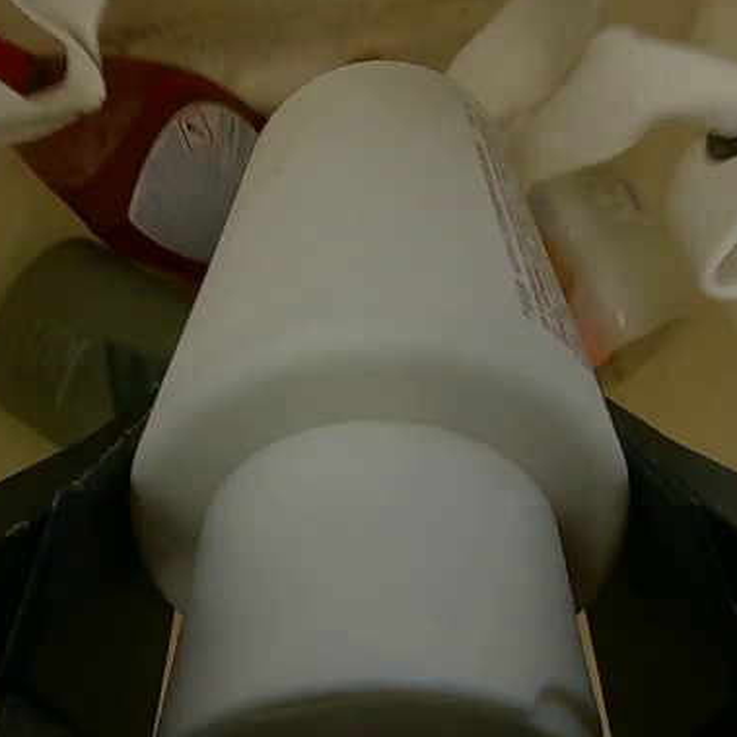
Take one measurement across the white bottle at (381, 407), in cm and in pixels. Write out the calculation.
True size ≈ 5.6 cm
Opposite edges: (156, 407), (603, 407)
Size in the image = 603 − 156 = 447 px
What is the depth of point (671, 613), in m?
0.086
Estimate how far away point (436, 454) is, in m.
0.087
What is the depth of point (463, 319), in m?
0.093
